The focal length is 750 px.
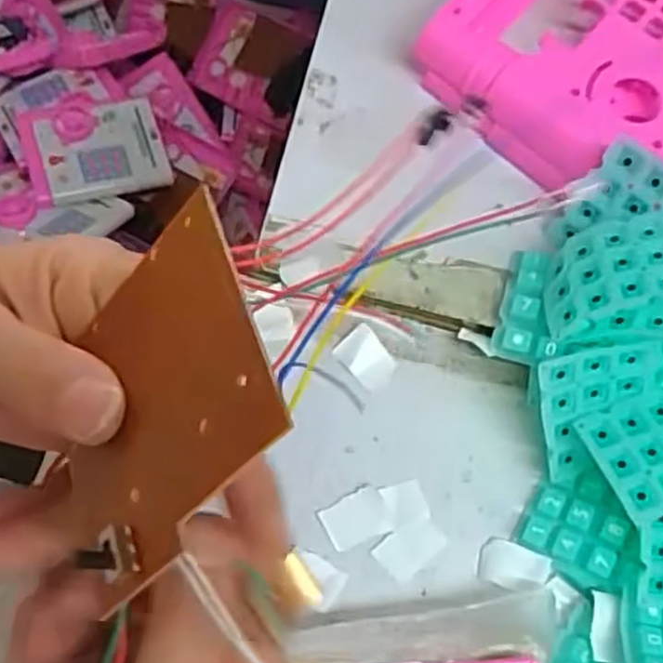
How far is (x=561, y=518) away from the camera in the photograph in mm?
331

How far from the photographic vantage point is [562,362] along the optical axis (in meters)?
0.317

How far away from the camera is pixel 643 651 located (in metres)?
0.296

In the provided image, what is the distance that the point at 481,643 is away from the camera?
11.27 inches

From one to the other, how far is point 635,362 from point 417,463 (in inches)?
4.05

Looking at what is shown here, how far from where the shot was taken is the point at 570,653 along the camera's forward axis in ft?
0.999

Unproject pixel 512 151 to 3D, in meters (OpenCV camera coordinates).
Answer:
(0.088, -0.084, 0.387)

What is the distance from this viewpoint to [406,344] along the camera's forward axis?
14.32 inches

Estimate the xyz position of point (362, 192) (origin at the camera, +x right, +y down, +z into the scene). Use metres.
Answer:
(0.006, -0.029, 0.171)

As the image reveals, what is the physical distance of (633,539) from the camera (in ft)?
1.067

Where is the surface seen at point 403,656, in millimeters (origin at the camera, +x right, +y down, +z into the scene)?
(28, 130, 281)

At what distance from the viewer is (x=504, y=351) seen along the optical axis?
348mm

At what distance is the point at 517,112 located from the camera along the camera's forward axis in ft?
1.246
